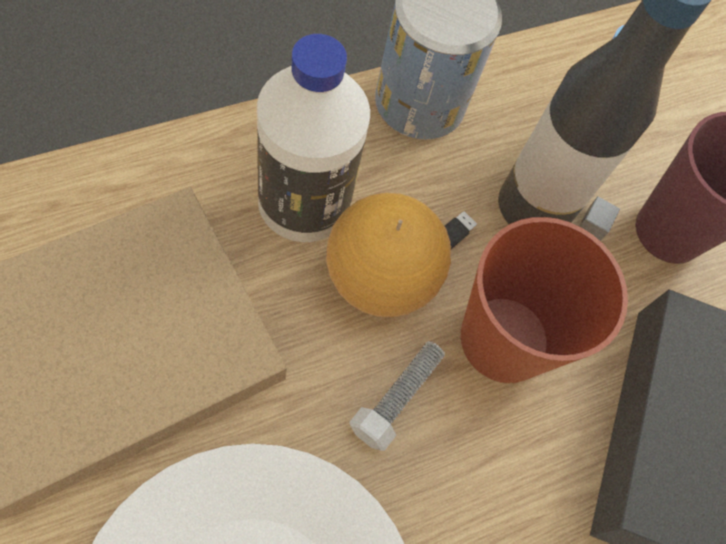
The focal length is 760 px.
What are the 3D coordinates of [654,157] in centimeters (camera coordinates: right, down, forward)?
(23.9, -9.4, 62.0)

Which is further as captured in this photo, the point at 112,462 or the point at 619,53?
the point at 112,462

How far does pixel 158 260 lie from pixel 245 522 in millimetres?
177

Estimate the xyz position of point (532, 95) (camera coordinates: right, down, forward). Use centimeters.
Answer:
(14.1, -14.7, 63.0)

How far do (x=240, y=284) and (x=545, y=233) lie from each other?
0.658 feet

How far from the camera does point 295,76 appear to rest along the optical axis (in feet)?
1.377

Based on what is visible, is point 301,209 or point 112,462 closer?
point 112,462

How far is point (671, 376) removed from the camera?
1.610 ft

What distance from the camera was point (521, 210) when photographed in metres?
0.554

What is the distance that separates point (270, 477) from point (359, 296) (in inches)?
4.95

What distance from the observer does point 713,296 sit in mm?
574

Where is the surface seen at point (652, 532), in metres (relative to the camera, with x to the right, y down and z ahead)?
(0.172, 0.154, 0.449)

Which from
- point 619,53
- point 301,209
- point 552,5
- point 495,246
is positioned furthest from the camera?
point 552,5

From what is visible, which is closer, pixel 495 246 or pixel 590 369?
pixel 495 246

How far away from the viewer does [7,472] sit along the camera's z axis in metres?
0.438

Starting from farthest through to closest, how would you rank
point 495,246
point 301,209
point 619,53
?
point 301,209
point 495,246
point 619,53

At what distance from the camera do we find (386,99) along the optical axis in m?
0.576

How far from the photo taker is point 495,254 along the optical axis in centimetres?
47.9

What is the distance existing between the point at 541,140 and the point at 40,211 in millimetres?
349

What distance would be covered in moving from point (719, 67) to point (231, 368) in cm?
50.2

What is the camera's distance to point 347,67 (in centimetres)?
149.2

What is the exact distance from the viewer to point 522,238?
47.9cm

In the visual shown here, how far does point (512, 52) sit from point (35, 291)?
42.4cm
